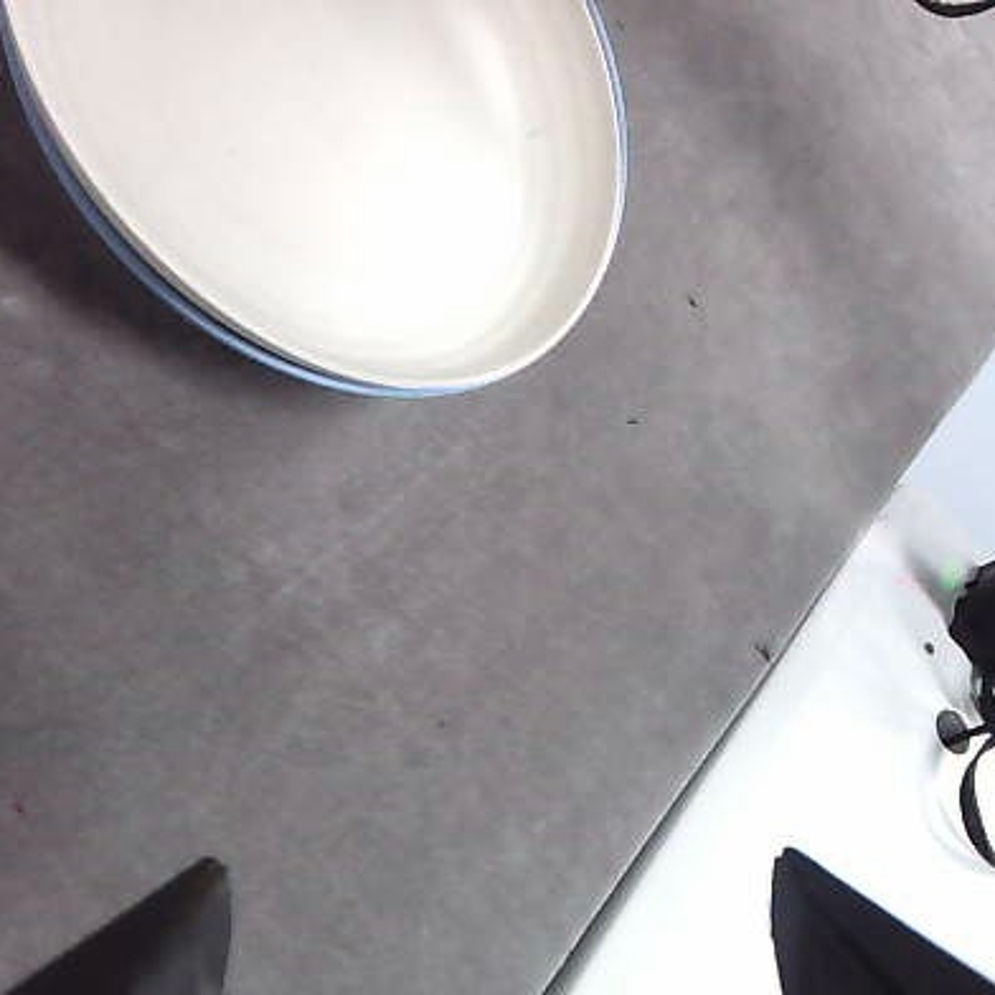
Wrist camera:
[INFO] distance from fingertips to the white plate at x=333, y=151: 0.340 m
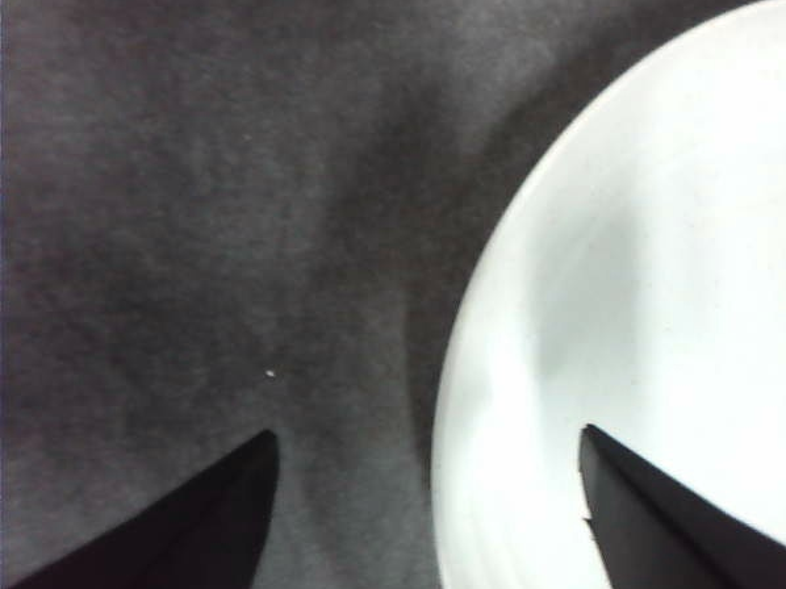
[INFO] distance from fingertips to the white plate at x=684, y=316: 0.069 m
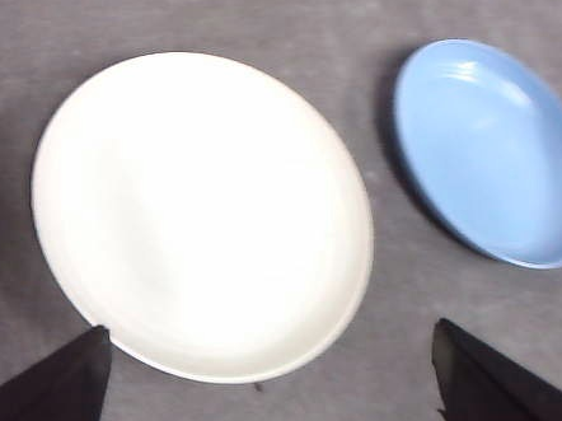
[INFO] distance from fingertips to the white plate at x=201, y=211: 0.231 m
